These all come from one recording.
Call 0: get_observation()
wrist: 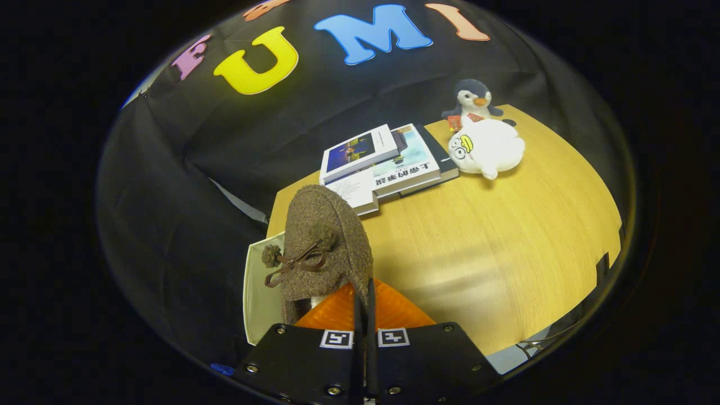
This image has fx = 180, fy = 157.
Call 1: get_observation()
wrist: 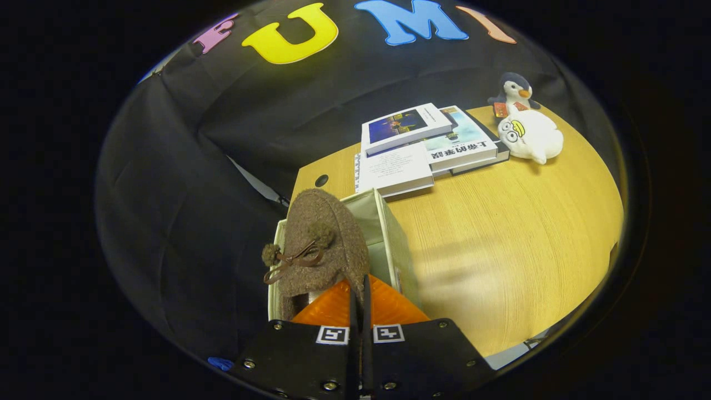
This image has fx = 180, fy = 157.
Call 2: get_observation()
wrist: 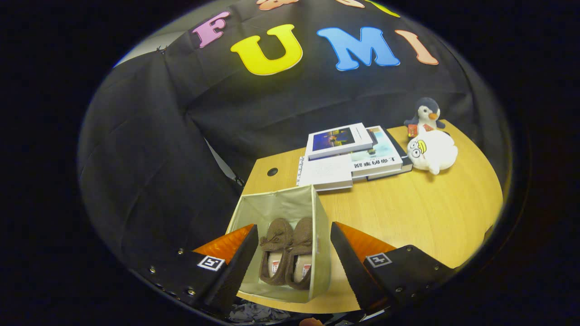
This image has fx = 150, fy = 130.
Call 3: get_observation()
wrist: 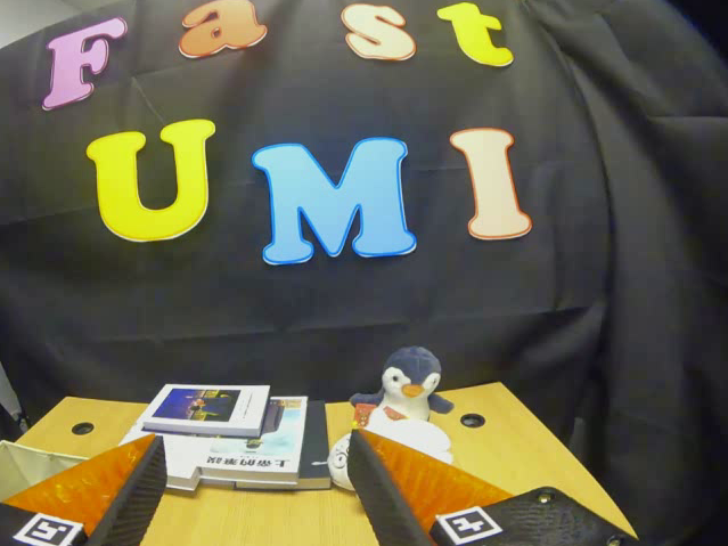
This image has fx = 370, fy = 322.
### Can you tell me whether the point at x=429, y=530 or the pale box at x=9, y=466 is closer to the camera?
the point at x=429, y=530

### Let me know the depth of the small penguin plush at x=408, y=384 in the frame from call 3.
about 601mm

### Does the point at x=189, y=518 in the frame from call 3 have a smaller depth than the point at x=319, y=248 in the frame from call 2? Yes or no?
no

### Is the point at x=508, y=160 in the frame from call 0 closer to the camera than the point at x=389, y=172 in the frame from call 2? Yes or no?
yes

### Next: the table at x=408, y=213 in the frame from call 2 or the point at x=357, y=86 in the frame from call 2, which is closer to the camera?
the table at x=408, y=213 in the frame from call 2

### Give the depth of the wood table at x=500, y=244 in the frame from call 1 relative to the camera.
about 261mm

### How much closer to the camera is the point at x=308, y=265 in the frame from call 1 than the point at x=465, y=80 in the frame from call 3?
697mm

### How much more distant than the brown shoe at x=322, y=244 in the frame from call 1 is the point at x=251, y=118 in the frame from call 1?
about 441mm

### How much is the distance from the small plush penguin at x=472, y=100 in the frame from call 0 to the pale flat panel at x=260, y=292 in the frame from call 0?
about 706mm

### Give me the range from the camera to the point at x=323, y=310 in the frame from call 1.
about 89mm

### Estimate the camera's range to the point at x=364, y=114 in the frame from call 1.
about 619mm

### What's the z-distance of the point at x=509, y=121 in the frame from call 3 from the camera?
about 860mm

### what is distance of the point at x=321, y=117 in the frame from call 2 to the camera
about 707mm

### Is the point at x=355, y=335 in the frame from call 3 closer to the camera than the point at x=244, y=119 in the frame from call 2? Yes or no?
no

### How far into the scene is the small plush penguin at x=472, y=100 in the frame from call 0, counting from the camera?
about 324mm

